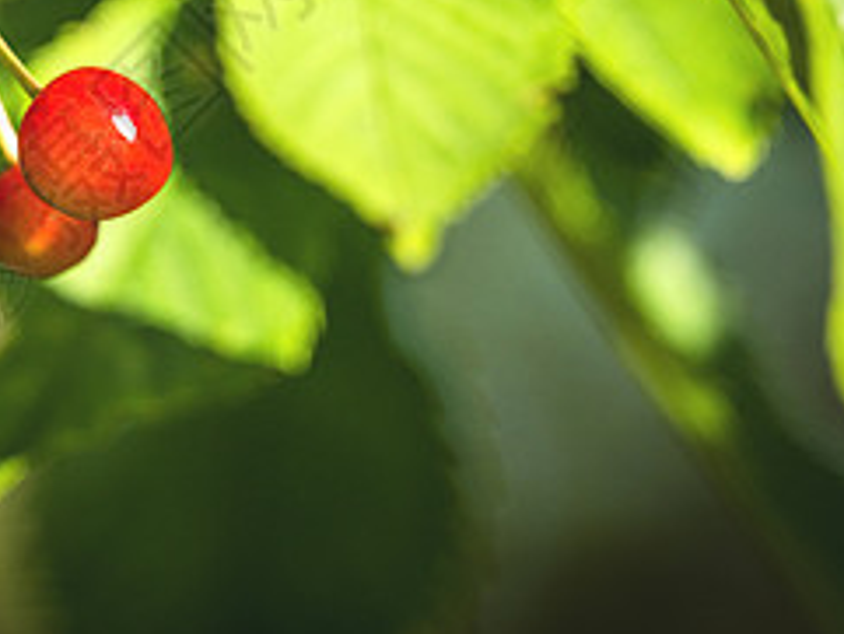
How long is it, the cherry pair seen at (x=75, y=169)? 0.018 m
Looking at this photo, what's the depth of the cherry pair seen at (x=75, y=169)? 0.173 m
